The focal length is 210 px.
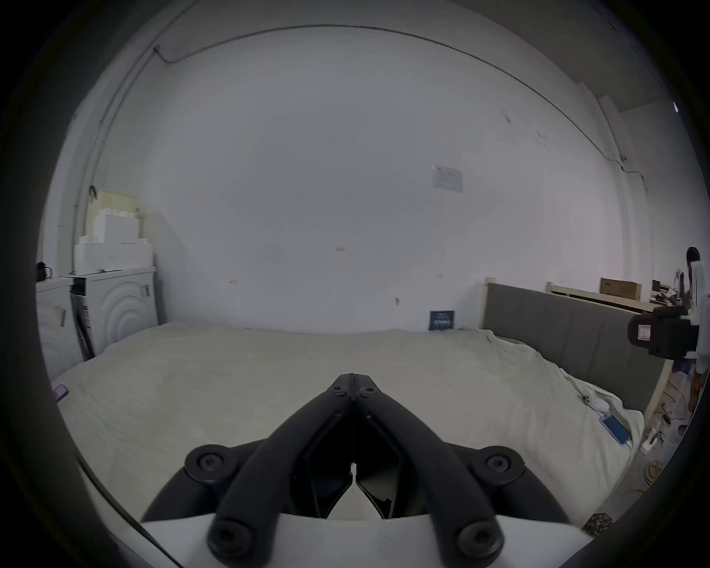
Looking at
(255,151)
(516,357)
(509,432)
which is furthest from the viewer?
(255,151)

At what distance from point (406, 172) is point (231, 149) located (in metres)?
1.141

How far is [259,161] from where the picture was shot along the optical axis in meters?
1.050

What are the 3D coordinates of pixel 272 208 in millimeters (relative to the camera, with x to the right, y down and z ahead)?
(-480, -441, 1098)

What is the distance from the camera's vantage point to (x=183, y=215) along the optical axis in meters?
1.038

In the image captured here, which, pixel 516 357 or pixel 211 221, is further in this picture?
pixel 211 221

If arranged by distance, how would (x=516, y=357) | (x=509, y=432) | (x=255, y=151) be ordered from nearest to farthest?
(x=509, y=432)
(x=516, y=357)
(x=255, y=151)

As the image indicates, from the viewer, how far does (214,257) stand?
109.5 centimetres

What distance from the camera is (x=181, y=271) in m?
1.078

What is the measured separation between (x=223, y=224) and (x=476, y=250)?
161.7 centimetres

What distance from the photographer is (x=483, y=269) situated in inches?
49.47

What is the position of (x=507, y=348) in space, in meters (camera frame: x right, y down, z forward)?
(0.734, 0.310, 0.808)

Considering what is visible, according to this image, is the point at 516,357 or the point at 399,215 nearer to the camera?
the point at 516,357

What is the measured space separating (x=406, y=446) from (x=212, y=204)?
57.69 inches

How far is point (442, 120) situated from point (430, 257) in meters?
1.031

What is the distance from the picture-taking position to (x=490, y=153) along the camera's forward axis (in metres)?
1.168

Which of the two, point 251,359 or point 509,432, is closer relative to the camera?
point 509,432

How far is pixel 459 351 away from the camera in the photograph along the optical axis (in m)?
0.869

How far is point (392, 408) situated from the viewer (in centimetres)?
7.5

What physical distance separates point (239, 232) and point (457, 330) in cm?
145.7

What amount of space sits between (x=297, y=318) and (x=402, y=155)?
1177 mm

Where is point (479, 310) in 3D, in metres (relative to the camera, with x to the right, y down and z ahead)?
(0.835, 0.176, 1.248)

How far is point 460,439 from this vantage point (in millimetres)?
372
